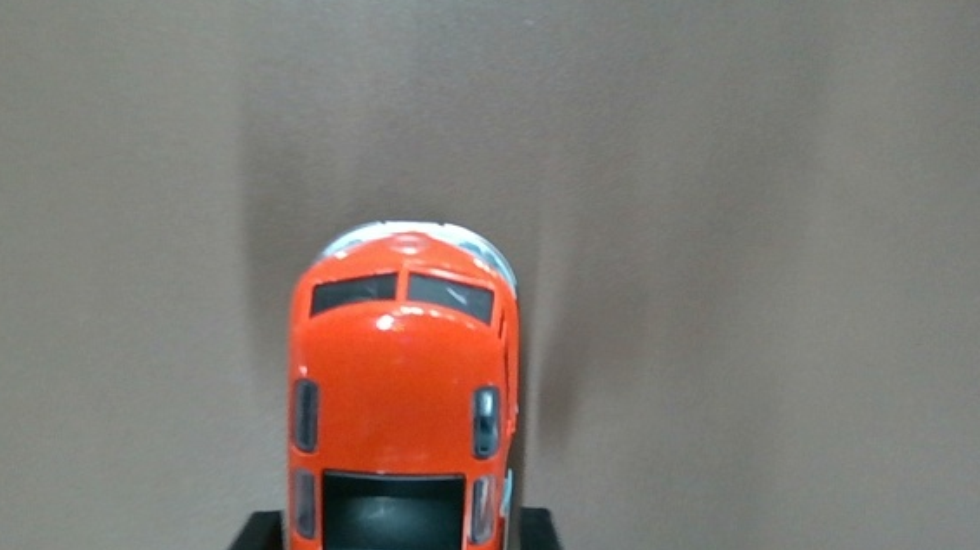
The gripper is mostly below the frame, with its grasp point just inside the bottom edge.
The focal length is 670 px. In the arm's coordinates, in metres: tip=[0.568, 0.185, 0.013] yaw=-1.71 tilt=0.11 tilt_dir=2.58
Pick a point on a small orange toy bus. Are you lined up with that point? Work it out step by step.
Small orange toy bus: pixel (406, 320)
Going straight down, the gripper lands at: (402, 542)
Gap right in the picture ≈ 0.005 m
Gap up in the picture ≈ 0.062 m
Picture right, in the arm's axes = (cos(yaw), sin(yaw)) = (cos(-1.71), sin(-1.71)) = (-0.139, -0.990)
Picture up, in the arm's axes = (-sin(yaw), cos(yaw)) = (0.990, -0.139)
Move = gap right * picture right + gap up * picture up = 0.005 * (-0.139, -0.990) + 0.062 * (0.990, -0.139) = (0.061, -0.014) m
Goal = tip + move = (0.568, 0.185) + (0.061, -0.014) = (0.629, 0.171) m
Length of the move = sqrt(0.061^2 + (-0.014)^2) = 0.063 m
Lined up (within 0.02 m)? 0.063 >= 0.02, so no
